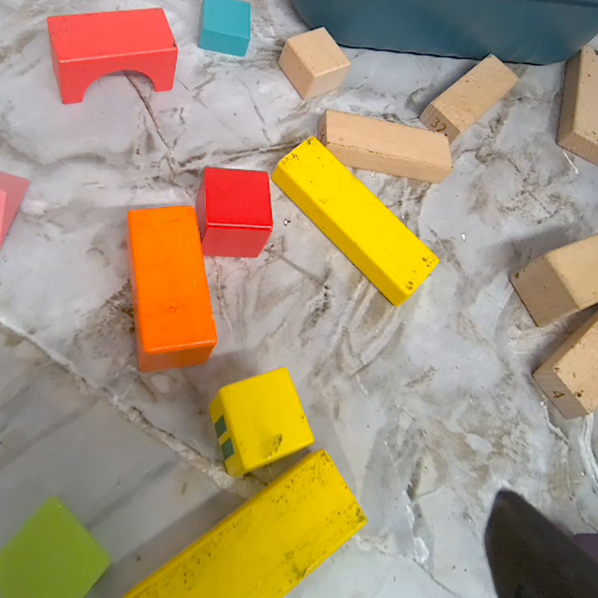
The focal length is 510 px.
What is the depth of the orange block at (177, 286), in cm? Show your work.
Physical size ≈ 2.8 cm
Endpoints: (133, 291), (207, 284)
Apparent size = √((207 - 133)² + (291 - 284)²) = 74 px
Depth = focal length × physical size / apparent size = 510 × 2.8 / 74 = 19.3 cm
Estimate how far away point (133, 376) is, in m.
0.207
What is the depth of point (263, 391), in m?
0.189
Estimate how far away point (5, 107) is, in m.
0.246
